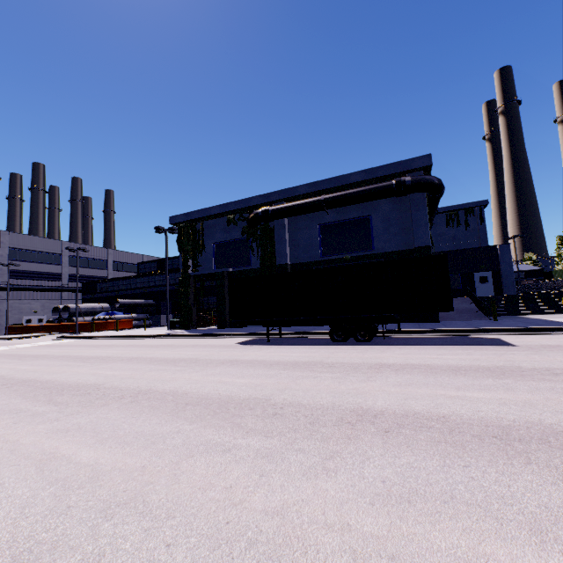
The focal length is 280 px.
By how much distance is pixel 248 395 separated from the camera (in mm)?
5879

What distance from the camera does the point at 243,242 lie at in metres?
24.6

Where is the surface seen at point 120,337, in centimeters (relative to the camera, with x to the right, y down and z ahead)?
(-1318, 456, 2298)

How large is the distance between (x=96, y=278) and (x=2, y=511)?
59531 millimetres

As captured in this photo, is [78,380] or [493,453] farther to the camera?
[78,380]

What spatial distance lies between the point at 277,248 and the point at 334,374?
16.1 m

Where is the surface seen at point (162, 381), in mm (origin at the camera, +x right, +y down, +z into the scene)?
(-3197, 2678, 7551)

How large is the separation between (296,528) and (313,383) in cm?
423

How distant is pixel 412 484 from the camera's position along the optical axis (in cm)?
274

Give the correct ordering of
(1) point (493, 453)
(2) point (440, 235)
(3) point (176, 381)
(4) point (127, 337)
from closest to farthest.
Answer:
(1) point (493, 453) → (3) point (176, 381) → (4) point (127, 337) → (2) point (440, 235)

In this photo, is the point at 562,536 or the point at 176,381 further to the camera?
the point at 176,381

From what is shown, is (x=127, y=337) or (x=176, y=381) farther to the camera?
(x=127, y=337)

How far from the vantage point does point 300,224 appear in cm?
2234

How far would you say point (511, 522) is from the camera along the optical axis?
2219 mm

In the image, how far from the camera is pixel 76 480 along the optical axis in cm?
313

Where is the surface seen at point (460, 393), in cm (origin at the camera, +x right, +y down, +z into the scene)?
(333, 209, 524)

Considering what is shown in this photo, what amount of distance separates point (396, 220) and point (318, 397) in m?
17.0

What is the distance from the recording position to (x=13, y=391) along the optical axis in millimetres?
7434

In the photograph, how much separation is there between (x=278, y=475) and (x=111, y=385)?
627cm

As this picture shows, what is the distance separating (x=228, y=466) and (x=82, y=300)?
55.1 m

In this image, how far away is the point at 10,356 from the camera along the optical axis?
15078mm

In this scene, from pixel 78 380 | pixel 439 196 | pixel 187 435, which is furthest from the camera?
pixel 439 196

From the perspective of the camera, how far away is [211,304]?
120 feet
